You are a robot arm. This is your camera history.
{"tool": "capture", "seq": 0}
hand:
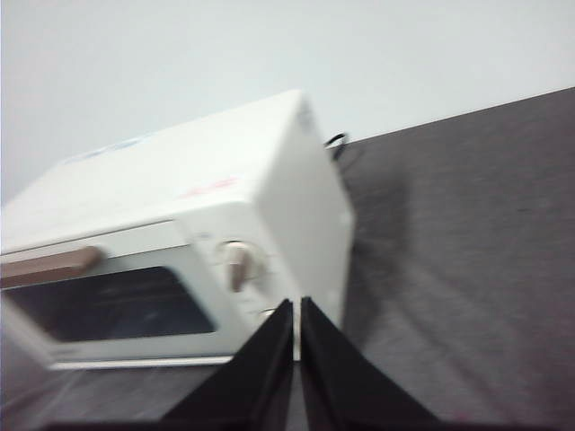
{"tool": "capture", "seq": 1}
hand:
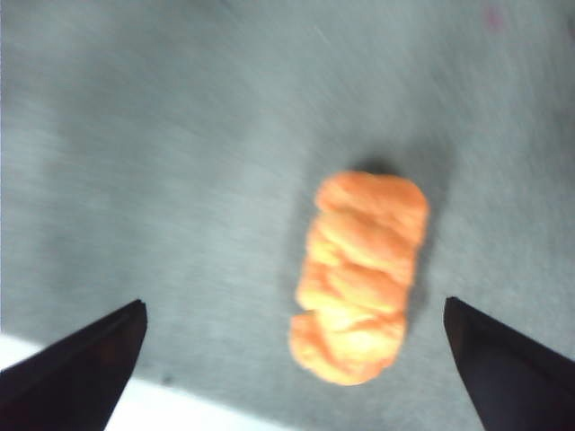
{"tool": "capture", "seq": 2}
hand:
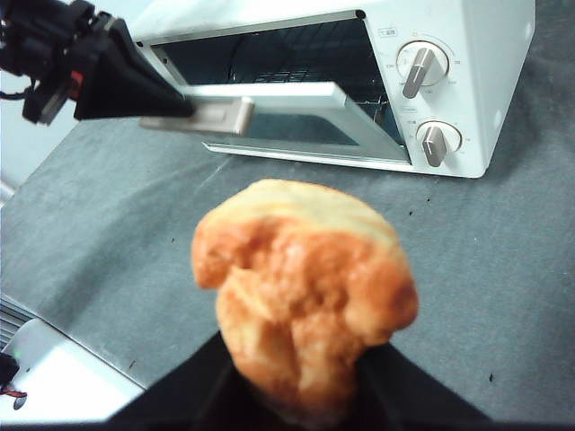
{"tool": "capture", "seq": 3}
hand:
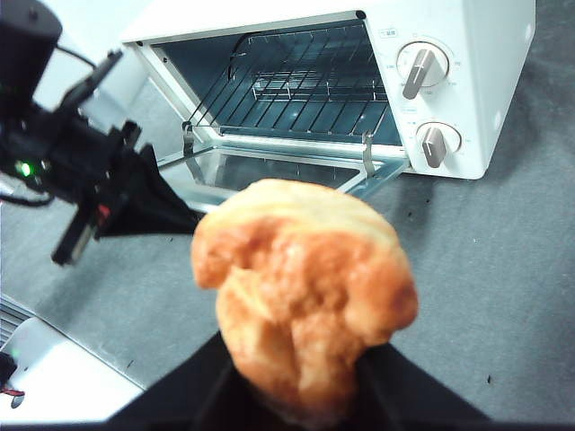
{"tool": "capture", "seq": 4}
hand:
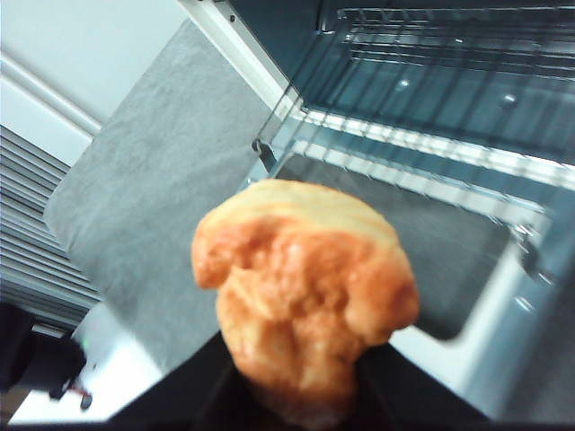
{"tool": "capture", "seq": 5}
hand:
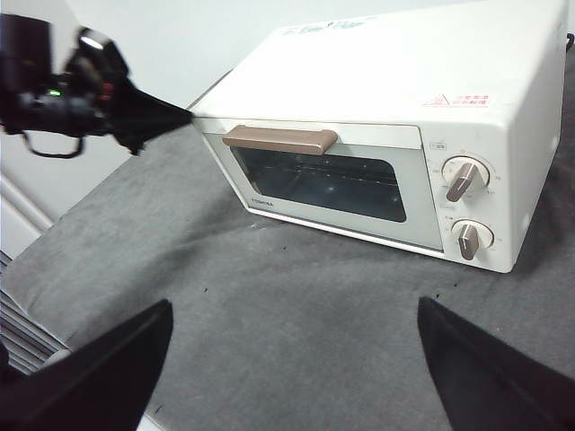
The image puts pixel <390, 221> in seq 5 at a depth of 17.5 inches.
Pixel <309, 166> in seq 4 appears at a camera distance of 17.3 inches.
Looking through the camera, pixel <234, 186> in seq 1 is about 10.6 inches away.
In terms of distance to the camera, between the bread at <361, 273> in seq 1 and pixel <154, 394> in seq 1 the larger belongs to pixel <154, 394> in seq 1.
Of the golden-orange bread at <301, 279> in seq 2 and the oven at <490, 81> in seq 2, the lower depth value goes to the golden-orange bread.
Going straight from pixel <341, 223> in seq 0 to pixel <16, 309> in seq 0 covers 14.4 inches.
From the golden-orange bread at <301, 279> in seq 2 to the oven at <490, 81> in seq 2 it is 11.9 inches.
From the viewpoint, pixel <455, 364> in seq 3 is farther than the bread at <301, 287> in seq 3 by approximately 9.1 inches.
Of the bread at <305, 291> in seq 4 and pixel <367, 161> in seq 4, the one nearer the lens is the bread at <305, 291> in seq 4.
